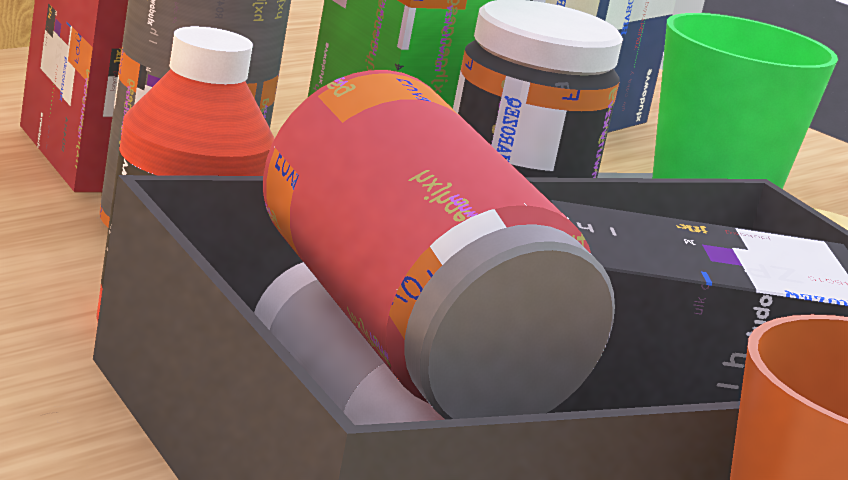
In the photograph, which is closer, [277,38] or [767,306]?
[767,306]

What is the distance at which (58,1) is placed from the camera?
3.025 ft

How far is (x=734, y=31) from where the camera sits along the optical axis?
1051 mm

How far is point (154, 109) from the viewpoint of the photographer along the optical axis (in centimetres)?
74.7

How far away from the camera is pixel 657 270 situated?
2.352ft

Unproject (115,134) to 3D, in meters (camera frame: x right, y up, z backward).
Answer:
(-0.132, 0.045, -0.848)

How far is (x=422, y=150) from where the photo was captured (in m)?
0.644

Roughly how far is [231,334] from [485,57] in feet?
0.835

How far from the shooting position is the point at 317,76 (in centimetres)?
95.5

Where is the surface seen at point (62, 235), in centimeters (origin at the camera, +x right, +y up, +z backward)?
(-15.7, 0.2, -86.0)

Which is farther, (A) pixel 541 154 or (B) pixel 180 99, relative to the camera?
(A) pixel 541 154

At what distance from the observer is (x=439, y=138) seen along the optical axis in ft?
2.135

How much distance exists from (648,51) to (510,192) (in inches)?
21.88

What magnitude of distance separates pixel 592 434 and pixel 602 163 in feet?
1.666

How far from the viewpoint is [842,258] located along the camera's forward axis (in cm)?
76.8

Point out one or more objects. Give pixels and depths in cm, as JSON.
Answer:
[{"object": "jar", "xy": [437, 248], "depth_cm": 60.8}]

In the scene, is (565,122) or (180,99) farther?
(565,122)
